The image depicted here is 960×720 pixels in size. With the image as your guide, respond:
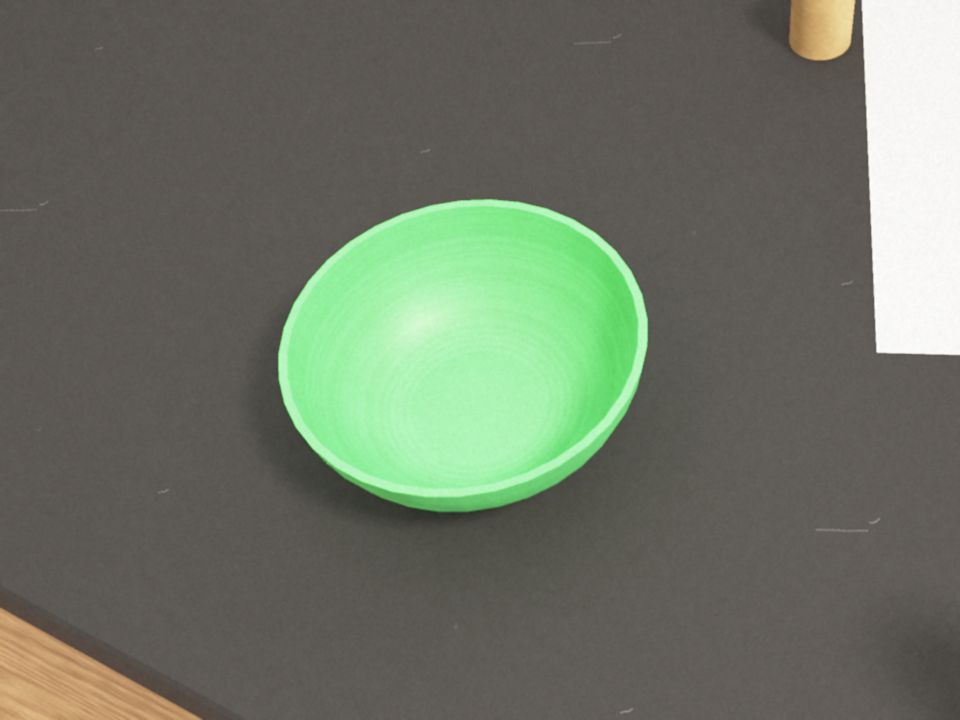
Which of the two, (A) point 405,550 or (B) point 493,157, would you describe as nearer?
(A) point 405,550

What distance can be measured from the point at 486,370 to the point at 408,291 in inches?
1.76

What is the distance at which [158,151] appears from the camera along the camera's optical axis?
24.98 inches

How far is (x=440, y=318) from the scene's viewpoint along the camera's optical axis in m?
0.538

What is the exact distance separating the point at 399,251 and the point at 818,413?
0.171m

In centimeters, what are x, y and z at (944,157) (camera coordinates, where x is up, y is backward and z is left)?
(8.5, -56.4, -19.4)

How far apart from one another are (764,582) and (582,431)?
0.084 m

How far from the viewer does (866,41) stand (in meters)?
0.612

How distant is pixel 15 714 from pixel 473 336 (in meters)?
1.187

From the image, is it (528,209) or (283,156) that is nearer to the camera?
(528,209)

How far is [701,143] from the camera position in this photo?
589 mm

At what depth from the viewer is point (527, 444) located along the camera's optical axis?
1.650 feet

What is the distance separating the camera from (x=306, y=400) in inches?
19.37

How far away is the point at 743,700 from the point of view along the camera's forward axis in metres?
0.437

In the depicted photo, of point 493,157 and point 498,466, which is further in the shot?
point 493,157

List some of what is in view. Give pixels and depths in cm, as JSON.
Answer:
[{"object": "bowl", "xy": [464, 354], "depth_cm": 53.2}]

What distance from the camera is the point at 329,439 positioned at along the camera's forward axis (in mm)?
488

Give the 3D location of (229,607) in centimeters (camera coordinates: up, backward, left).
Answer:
(-8.9, -48.4, 9.0)
